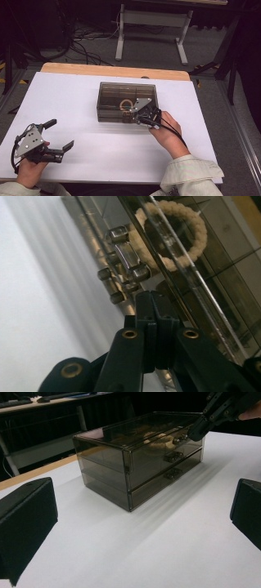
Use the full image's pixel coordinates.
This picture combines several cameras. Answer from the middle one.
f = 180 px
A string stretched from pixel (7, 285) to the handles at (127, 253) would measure 0.12 m.
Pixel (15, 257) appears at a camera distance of 0.16 m.
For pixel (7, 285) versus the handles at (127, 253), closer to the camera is the handles at (127, 253).
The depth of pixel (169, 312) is 0.08 m.
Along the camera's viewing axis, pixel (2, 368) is 0.14 m out.
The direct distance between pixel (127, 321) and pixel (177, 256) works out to 0.04 m.
